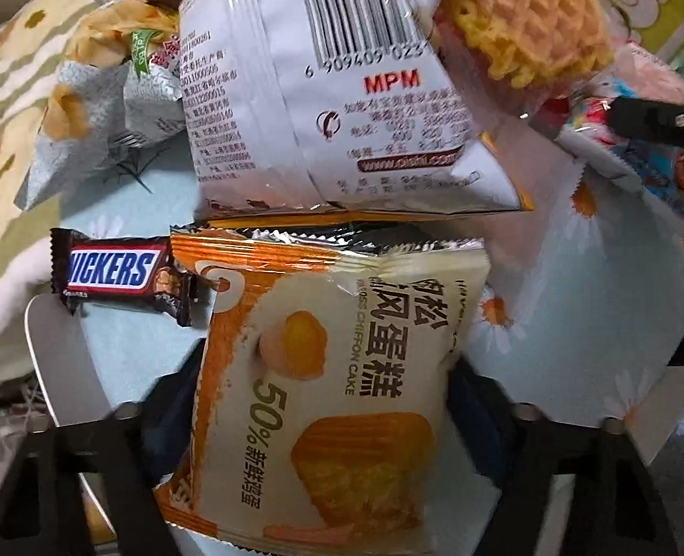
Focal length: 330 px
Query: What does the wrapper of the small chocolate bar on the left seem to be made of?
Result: Thin, shiny plastic
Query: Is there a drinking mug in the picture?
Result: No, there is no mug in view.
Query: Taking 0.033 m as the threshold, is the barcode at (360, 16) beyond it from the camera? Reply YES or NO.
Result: YES
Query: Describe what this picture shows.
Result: Several packaged snacks lie on a pale blue, flower-patterned surface, with black gripper fingers reaching in from the bottom around a chiffon cake packet.
